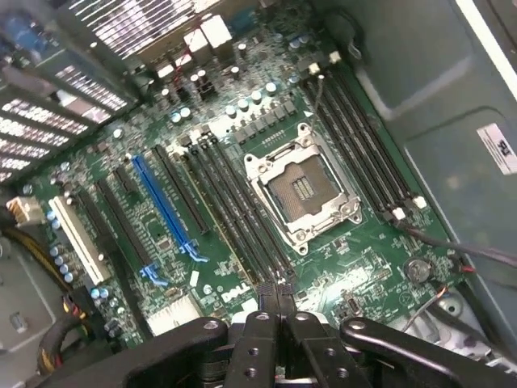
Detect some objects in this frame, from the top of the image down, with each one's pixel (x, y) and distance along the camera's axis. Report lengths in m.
1. black cable bundle: [355, 44]; 0.265 m
2. green motherboard: [170, 206]; 0.289 m
3. black cable bundle: [17, 236]; 0.271 m
4. black cable bundle: [493, 254]; 0.200 m
5. black cable bundle: [465, 290]; 0.297 m
6. black cable bundle: [439, 314]; 0.297 m
7. black cable bundle: [48, 352]; 0.226 m

